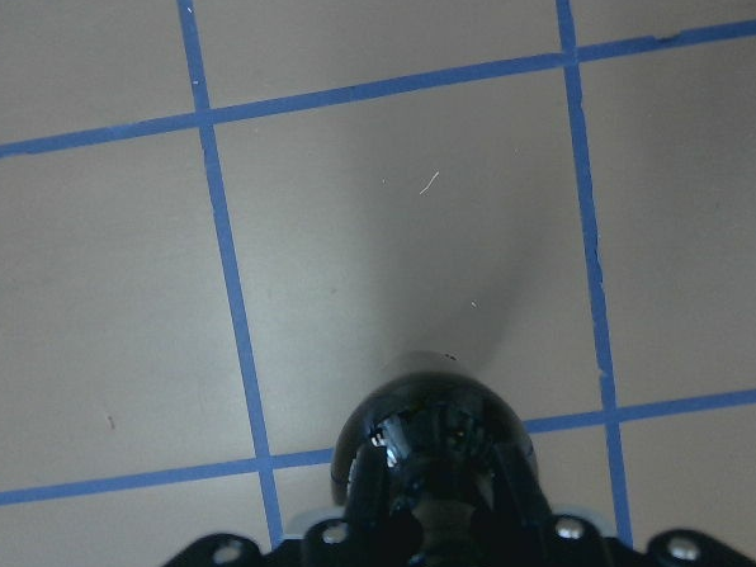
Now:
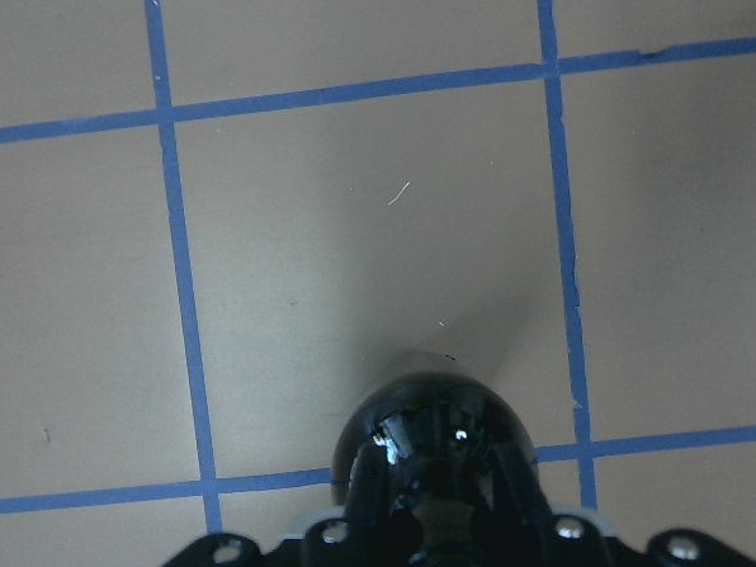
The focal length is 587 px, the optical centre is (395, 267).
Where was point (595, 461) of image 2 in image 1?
[621, 425]
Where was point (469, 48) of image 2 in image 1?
[491, 41]
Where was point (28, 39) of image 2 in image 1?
[70, 51]
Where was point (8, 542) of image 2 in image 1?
[80, 521]
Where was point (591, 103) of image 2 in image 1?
[609, 89]
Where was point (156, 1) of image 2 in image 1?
[190, 9]
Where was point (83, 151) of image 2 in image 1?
[128, 156]
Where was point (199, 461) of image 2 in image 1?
[253, 440]
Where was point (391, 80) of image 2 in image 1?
[417, 75]
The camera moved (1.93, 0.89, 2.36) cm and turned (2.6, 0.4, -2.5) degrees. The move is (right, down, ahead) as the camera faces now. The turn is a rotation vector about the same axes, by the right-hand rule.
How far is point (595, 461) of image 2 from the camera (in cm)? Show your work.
Match in image 1: (621, 425)
Lens distortion: small
Without the rotation = (621, 425) rotated by (-2.6, -0.4, 2.5) degrees = (612, 463)
Shift in x = 612 - 595 = 17 px
Pixels from centre = 612 - 395 = 217 px
Depth = (focal length * move right - pixels from centre * move ahead) / shift = (587 * 1.93 - 217 * 2.36) / 17 = (1132.91 - 512.12) / 17 = 620.79 / 17 = 36.5 cm
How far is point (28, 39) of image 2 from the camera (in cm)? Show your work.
Match in image 1: (70, 51)
Lens distortion: small
Without the rotation = (70, 51) rotated by (-2.6, -0.4, 2.5) degrees = (79, 66)
Shift in x = 79 - 28 = 51 px
Pixels from centre = 79 - 395 = -316 px
Depth = (focal length * move right - pixels from centre * move ahead) / shift = (587 * 1.93 - (-316) * 2.36) / 51 = (1132.91 - (-745.76)) / 51 = 1878.67 / 51 = 36.8 cm
